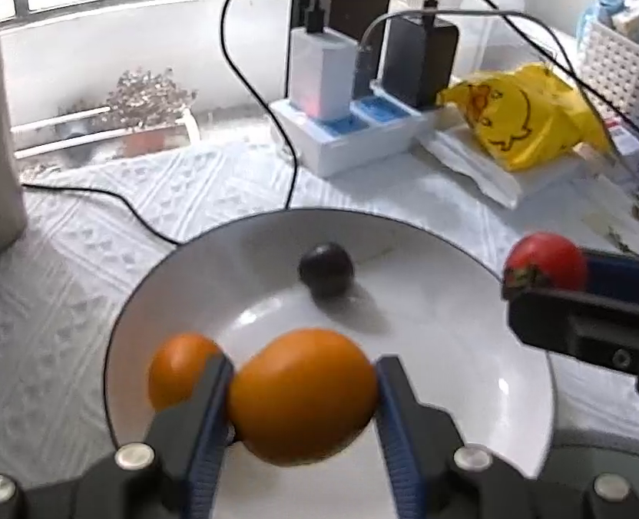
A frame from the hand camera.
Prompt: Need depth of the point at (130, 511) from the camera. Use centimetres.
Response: Approx. 6.5 cm

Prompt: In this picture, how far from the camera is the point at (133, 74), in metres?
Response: Approx. 1.549 m

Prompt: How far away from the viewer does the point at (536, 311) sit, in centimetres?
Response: Approx. 12.4 cm

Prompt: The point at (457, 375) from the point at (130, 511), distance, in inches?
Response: Approx. 6.5 in

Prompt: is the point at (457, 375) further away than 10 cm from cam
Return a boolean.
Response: True

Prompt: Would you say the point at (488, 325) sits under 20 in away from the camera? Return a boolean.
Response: True

